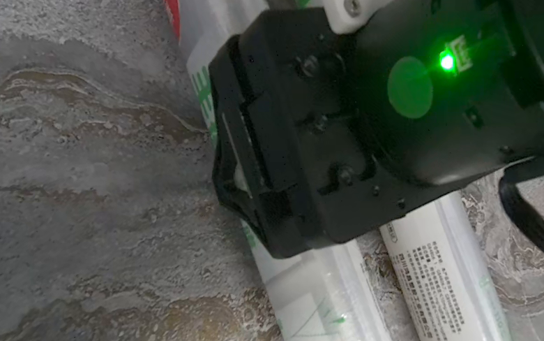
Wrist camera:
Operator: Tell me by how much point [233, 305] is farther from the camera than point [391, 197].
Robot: Approximately 82 millimetres.
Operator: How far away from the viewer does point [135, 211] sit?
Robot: Approximately 225 millimetres.
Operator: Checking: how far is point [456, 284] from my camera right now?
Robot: Approximately 222 millimetres.
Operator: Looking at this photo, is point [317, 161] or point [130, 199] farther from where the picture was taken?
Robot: Point [130, 199].
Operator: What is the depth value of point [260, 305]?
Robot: Approximately 232 millimetres.
